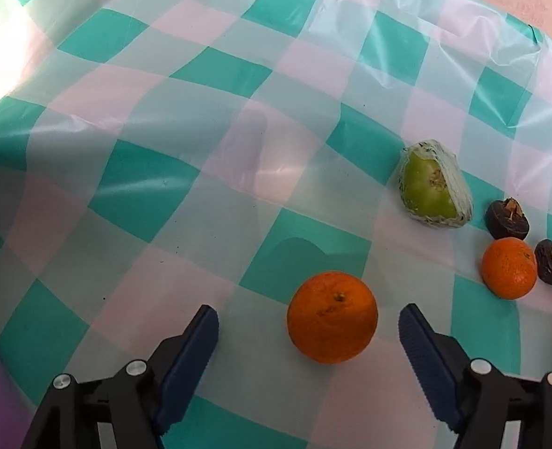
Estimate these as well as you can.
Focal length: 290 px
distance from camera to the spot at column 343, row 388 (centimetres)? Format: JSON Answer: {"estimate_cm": 10.7}
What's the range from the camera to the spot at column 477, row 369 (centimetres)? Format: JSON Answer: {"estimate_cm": 5.9}
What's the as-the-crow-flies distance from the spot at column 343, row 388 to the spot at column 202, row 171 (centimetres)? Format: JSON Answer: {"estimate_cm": 14.2}
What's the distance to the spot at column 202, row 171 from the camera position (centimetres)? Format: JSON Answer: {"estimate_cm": 17.2}
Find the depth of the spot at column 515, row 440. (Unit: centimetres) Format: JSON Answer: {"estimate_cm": 7.7}
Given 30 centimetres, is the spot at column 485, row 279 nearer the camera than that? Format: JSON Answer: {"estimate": true}
